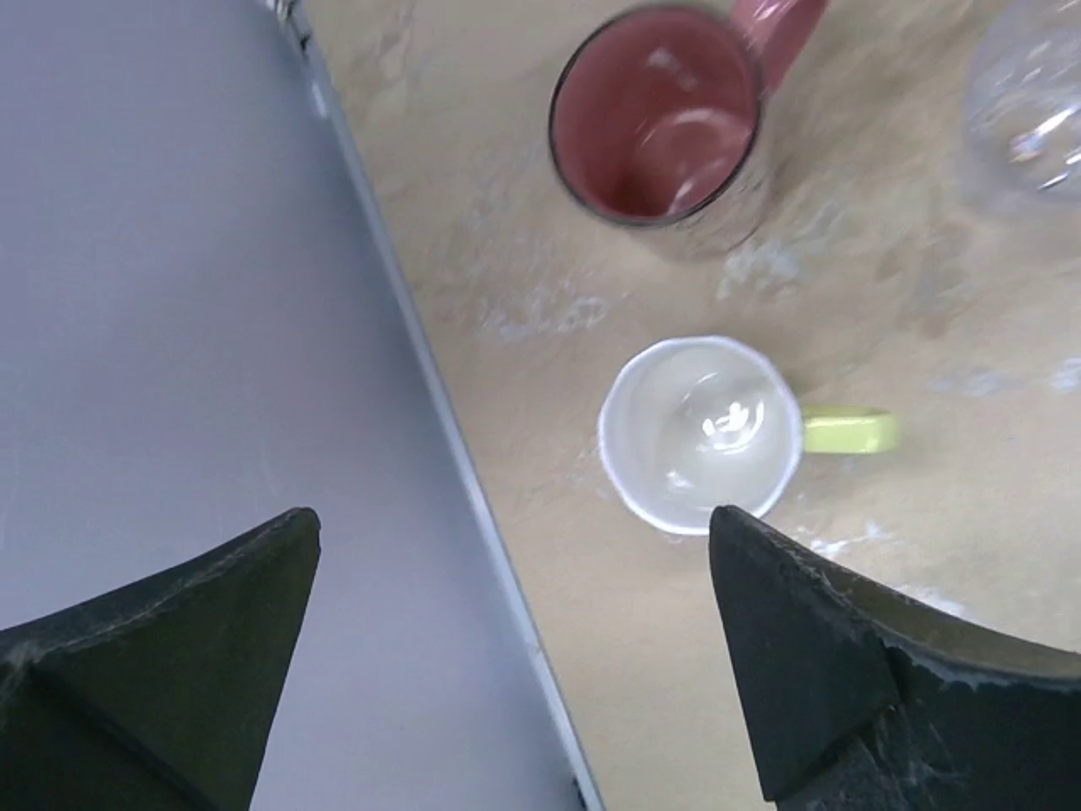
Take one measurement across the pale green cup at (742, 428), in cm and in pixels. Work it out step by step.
Physical size: about 7.2 cm
Endpoints: (696, 338), (778, 498)
Size in the image = sqrt((778 - 696)^2 + (498 - 338)^2) = 180 px
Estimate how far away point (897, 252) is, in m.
0.336
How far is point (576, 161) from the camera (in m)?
0.288
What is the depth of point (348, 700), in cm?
32.9
